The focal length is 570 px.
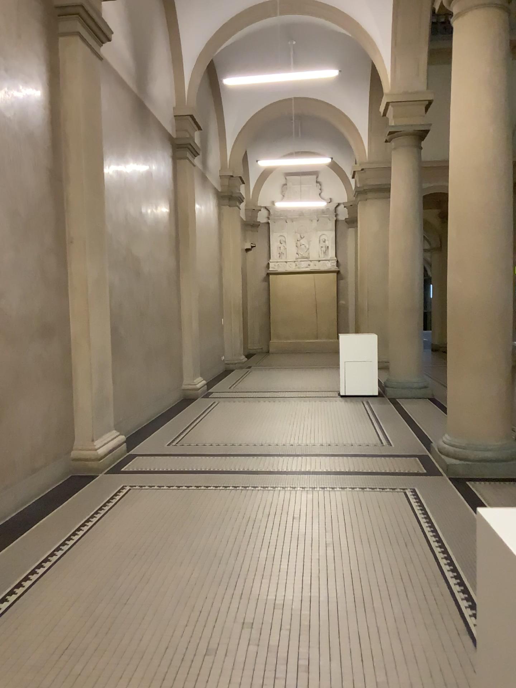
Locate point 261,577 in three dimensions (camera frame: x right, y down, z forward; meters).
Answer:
(0.01, 1.27, 3.09)

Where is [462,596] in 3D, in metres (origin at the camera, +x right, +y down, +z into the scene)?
(0.96, 1.20, 2.70)

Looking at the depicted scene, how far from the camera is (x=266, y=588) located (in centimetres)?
297

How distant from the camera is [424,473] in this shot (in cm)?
472

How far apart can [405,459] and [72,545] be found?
9.27ft

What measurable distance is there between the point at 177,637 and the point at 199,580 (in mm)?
508

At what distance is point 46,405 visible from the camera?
15.9ft

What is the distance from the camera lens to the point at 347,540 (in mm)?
3564

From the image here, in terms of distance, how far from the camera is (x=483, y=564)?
1244 mm

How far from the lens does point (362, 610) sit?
2.75 metres

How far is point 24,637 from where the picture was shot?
261 centimetres

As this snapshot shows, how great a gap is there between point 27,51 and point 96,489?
11.3 feet

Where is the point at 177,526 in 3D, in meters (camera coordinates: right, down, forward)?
(-0.55, 1.24, 3.84)

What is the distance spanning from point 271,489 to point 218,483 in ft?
1.55

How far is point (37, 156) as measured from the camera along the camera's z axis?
4555 millimetres

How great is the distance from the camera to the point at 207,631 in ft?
8.54
